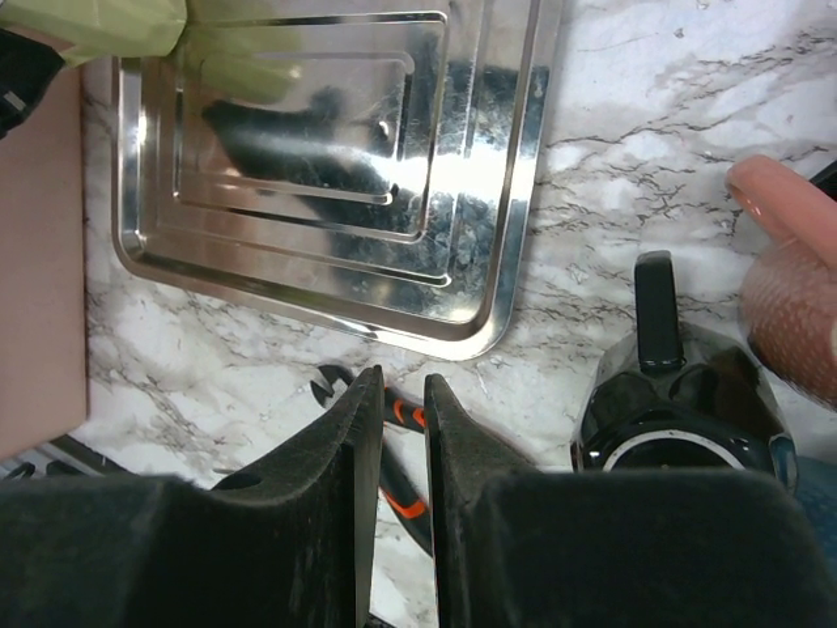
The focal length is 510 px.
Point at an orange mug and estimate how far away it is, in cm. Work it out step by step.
Pixel: (789, 291)
Opposite edges: (781, 165), (781, 377)
Apparent span = 377 - 165 = 212 px
True span ≈ 7.8 cm
Depth = focal length × true span / apparent span = 510 × 7.8 / 212 = 18.8 cm
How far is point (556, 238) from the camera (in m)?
0.280
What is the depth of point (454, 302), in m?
0.312
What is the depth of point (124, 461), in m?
0.483
